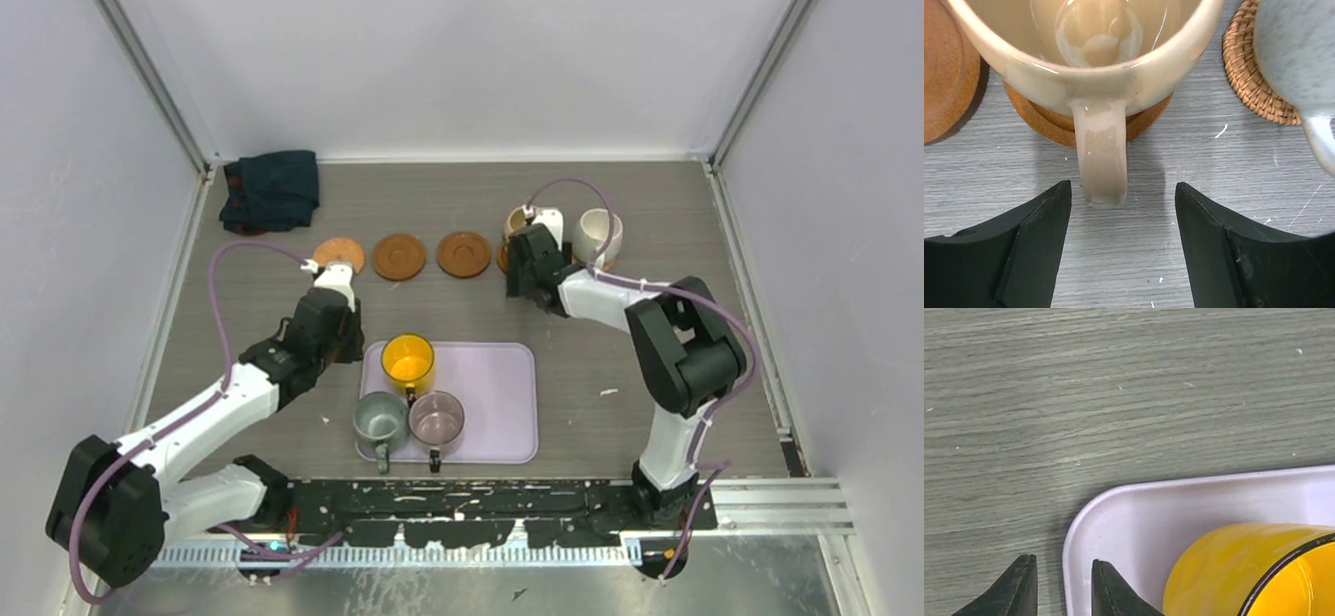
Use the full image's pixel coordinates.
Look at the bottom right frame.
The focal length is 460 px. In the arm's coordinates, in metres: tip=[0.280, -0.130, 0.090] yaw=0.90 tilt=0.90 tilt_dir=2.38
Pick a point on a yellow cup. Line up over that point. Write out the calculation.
Yellow cup: at (1291, 579)
Where the gripper would land: (1045, 552)
Error right in the image ≈ 0.120 m
Error up in the image ≈ -0.012 m
Image right, in the arm's axes = (cos(yaw), sin(yaw)) = (cos(0.90), sin(0.90)) = (0.622, 0.783)
Image up, in the arm's axes = (-sin(yaw), cos(yaw)) = (-0.783, 0.622)
Move = error right × image right + error up × image up = 0.120 × (0.622, 0.783) + (-0.012) × (-0.783, 0.622) = (0.084, 0.086) m
Goal = tip + move = (0.280, -0.130) + (0.084, 0.086) = (0.364, -0.044) m
Distance to move = √(0.084² + 0.086²) = 0.120 m
Lined up already (within 0.02 m)? 0.120 ≥ 0.02, so no
